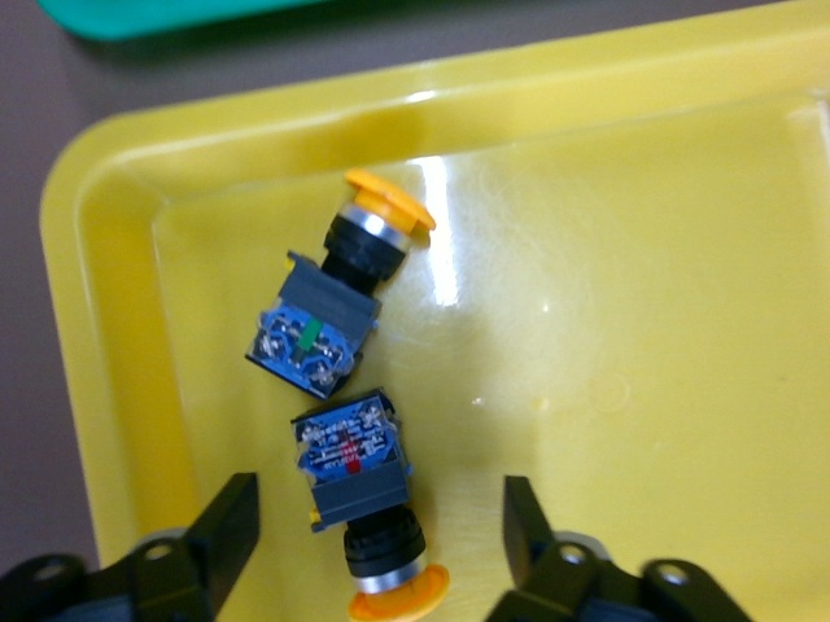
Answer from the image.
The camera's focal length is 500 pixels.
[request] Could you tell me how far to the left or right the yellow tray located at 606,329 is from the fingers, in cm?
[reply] 8.7 cm right, roughly.
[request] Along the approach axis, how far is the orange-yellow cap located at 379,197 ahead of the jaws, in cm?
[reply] It's 1.9 cm.
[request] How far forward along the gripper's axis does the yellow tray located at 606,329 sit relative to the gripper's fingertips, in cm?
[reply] Something like 4.4 cm.
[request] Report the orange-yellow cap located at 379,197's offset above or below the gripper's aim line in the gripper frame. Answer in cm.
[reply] It's 9.8 cm up in the gripper's frame.
